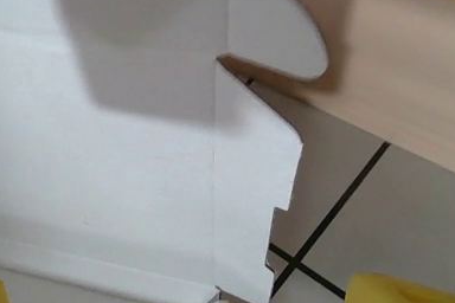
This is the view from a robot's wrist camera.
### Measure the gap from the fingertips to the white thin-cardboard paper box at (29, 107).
about 9 centimeters

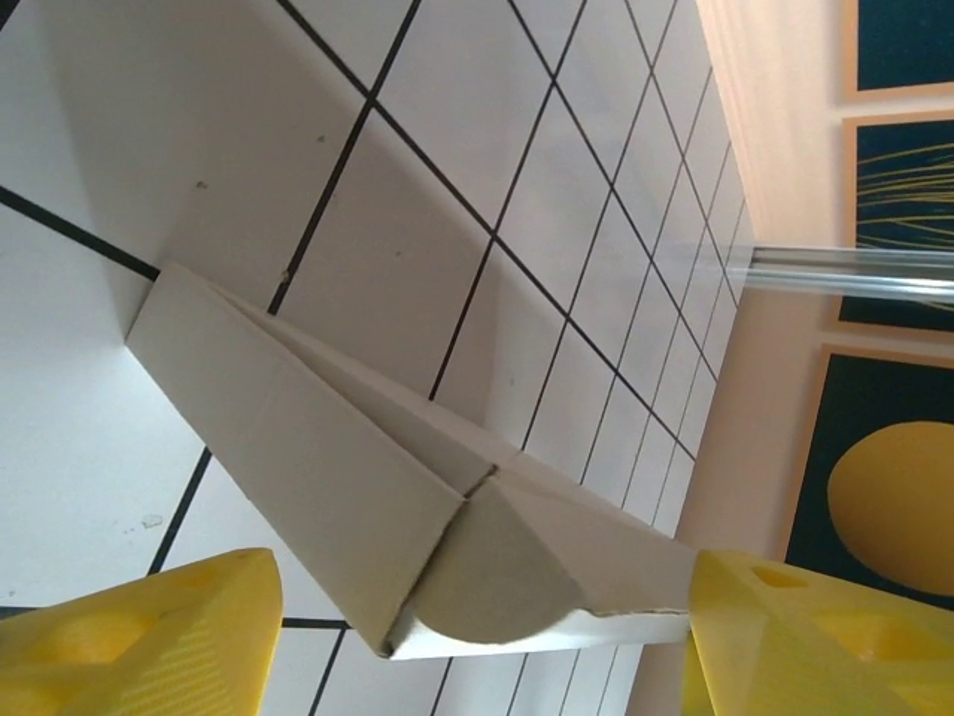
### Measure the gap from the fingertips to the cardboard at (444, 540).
about 1 centimeter

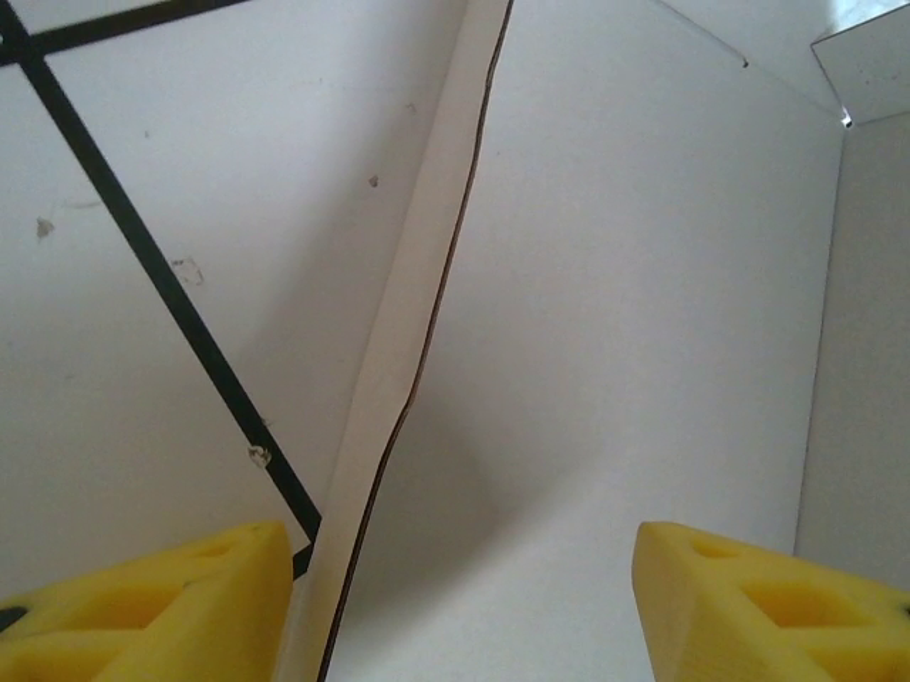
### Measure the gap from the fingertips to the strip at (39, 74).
about 11 centimeters

